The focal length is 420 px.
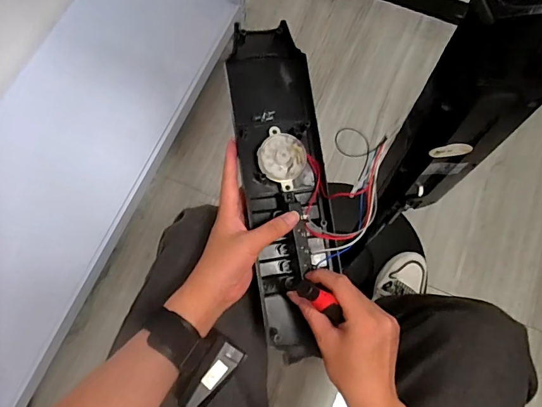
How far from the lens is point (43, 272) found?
0.859 meters

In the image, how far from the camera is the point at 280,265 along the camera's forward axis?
1.481 ft

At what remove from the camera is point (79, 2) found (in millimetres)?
1082

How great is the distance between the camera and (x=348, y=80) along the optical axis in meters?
1.173

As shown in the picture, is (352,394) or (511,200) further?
(511,200)

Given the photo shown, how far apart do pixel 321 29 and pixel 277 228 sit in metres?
0.987

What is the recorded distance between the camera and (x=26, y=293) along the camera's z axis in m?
0.847

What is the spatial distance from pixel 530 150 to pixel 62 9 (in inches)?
49.53

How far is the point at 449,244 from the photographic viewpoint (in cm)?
100.9

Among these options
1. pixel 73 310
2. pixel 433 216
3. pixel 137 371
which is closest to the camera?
pixel 137 371

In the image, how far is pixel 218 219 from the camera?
424 mm

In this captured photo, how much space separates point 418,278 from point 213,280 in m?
0.622

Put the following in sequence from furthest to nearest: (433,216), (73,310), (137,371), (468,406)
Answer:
(433,216) → (73,310) → (468,406) → (137,371)

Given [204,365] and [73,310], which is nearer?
[204,365]

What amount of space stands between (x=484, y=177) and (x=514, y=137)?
0.497 feet

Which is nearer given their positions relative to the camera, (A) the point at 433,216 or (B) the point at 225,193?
(B) the point at 225,193

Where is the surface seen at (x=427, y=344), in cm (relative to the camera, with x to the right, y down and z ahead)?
(16.3, 14.7, 43.9)

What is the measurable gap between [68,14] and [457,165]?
1.063 m

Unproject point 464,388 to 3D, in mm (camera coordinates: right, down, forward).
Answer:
(186, 178, 404)

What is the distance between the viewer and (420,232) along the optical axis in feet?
3.363

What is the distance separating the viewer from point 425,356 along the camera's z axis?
433mm

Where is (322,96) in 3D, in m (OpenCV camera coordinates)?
(0.142, -0.295, 1.157)

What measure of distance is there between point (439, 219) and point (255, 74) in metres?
0.727
